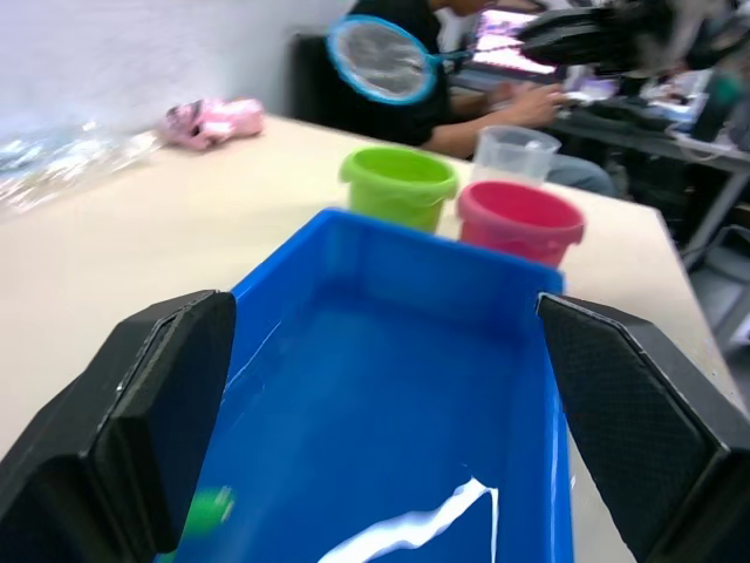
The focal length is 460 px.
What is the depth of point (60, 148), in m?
0.593
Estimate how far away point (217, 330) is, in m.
0.087
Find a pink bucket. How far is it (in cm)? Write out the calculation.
Position in the image: (524, 229)
Edge pixels: (458, 203), (581, 238)
Apparent span = √((581 - 458)² + (238 - 203)²) = 128 px
True span ≈ 10.8 cm
Distance = focal length × true span / apparent span = 460 × 10.8 / 128 = 38.8 cm
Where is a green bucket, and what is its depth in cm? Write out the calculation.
Position in the image: (402, 187)
Edge pixels: (341, 169), (447, 198)
Apparent span = √((447 - 341)² + (198 - 169)²) = 110 px
True span ≈ 10.4 cm
Distance = focal length × true span / apparent span = 460 × 10.4 / 110 = 43.5 cm
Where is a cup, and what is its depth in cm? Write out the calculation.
Position in the image: (517, 155)
Edge pixels: (476, 152), (552, 158)
Apparent span = √((552 - 476)² + (158 - 152)²) = 76 px
True span ≈ 9.0 cm
Distance = focal length × true span / apparent span = 460 × 9.0 / 76 = 54.5 cm
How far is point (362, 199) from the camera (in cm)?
43.9
